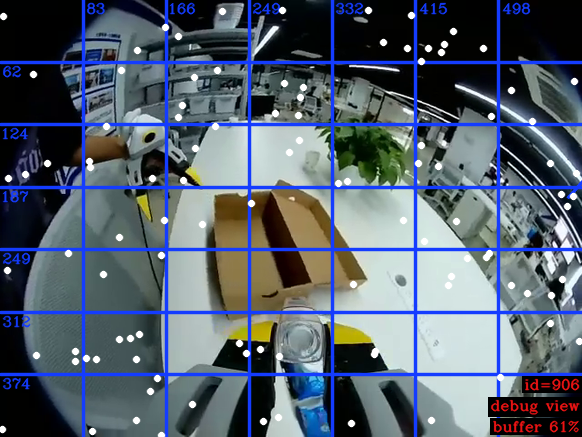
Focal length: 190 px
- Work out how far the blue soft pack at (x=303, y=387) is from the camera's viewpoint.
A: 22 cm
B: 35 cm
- A: 22 cm
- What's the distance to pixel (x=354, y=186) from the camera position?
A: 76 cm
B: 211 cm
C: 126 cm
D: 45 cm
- A: 76 cm
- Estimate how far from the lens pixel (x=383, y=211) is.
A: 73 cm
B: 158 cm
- A: 73 cm
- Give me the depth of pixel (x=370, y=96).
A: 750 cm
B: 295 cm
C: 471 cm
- C: 471 cm
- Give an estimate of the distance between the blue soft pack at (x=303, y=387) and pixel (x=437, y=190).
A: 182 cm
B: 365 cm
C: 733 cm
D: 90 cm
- B: 365 cm
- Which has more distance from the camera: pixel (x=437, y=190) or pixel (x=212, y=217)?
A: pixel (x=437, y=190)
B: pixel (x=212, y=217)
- A: pixel (x=437, y=190)
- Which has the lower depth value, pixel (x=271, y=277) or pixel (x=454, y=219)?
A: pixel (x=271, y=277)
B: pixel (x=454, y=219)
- A: pixel (x=271, y=277)
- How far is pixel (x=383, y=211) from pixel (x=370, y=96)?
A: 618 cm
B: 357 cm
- A: 618 cm
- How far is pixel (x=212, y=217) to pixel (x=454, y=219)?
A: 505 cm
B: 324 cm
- B: 324 cm
